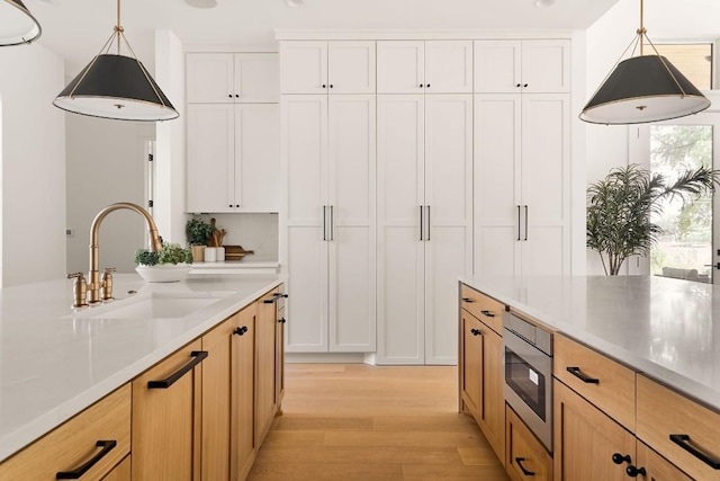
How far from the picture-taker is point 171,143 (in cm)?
407

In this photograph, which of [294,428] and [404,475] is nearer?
[404,475]

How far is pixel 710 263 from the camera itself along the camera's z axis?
15.2ft

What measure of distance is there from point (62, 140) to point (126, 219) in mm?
1688

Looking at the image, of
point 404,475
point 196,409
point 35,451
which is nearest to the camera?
point 35,451

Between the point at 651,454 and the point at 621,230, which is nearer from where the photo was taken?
the point at 651,454

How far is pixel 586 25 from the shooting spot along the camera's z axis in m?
3.94

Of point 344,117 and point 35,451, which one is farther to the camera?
point 344,117

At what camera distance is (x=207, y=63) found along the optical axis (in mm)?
4285

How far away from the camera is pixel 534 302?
171cm

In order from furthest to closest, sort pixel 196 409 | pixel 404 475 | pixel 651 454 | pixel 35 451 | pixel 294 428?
pixel 294 428 → pixel 404 475 → pixel 196 409 → pixel 651 454 → pixel 35 451

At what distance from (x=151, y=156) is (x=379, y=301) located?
145 inches

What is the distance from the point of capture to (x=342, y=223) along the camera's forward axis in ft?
13.3

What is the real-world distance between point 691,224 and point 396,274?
3139 millimetres

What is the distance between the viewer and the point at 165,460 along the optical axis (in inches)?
43.4

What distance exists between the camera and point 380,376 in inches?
146

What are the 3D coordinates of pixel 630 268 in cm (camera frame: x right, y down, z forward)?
(282, 29, 479)

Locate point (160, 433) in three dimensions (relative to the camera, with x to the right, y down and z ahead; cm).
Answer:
(-47, 45, 108)

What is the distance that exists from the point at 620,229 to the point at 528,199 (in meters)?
1.08

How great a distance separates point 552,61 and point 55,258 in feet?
17.1

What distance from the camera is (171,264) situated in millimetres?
2287

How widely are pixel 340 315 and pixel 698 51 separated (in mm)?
4521

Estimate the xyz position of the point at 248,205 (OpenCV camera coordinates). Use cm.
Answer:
(-107, -33, 439)
